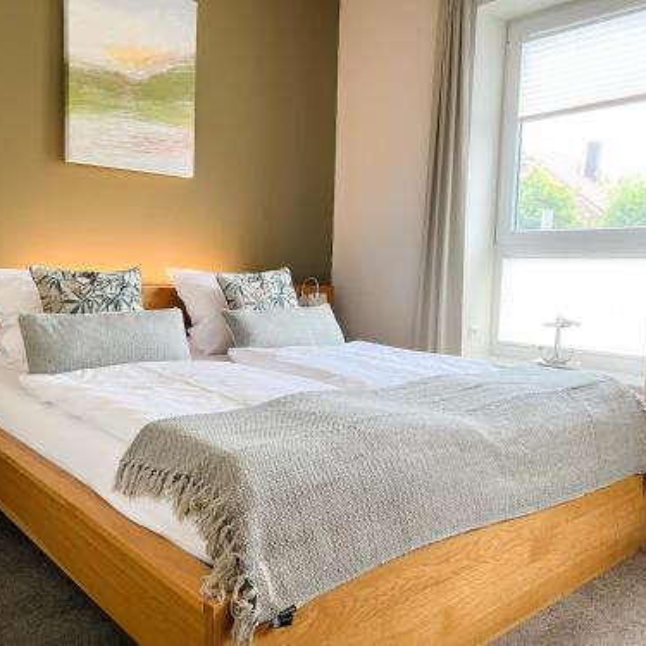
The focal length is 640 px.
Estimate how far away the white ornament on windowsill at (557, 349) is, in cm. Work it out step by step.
Endpoints: (562, 314), (547, 366)
Real span: about 26.0 cm
Span in the image = sqrt((562 - 547)^2 + (366 - 314)^2) = 54 px
Depth = focal length * real span / span in the image = 640 * 26.0 / 54 = 308.1 cm
